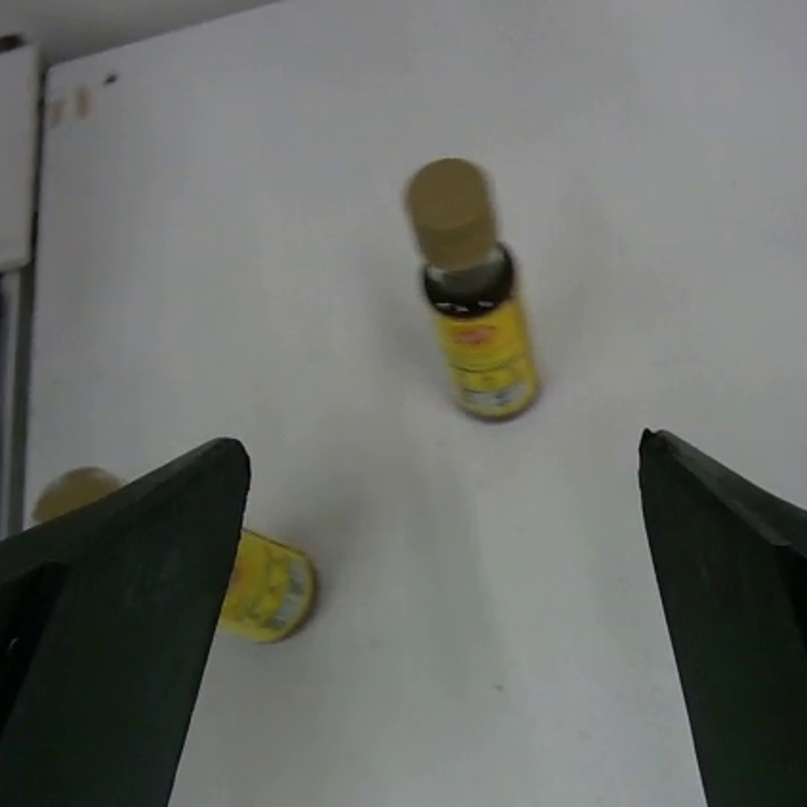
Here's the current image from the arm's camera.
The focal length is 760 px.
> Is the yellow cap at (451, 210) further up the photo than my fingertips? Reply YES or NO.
YES.
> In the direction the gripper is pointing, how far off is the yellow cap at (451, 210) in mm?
Looks like 101 mm.
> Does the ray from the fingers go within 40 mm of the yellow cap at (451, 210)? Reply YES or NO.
YES
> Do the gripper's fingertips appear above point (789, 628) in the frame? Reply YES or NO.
YES.
